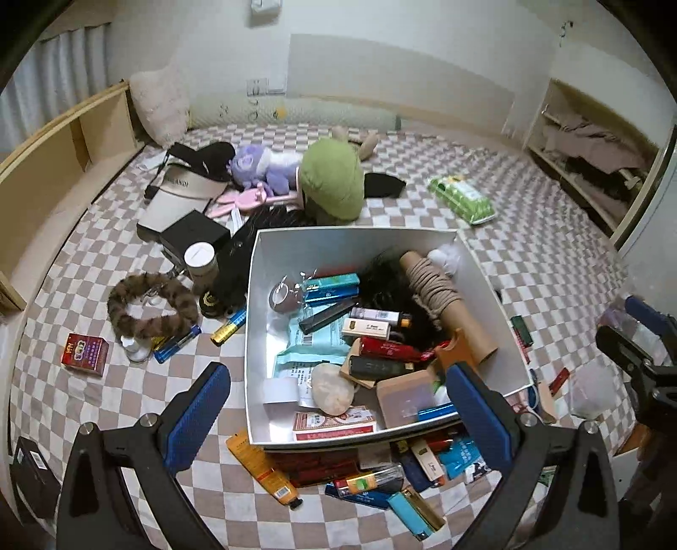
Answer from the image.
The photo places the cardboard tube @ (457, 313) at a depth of 32 centimeters.
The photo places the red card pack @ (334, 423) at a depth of 25 centimeters.
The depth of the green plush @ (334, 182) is 44 centimeters.
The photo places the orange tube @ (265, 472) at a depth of 23 centimeters.
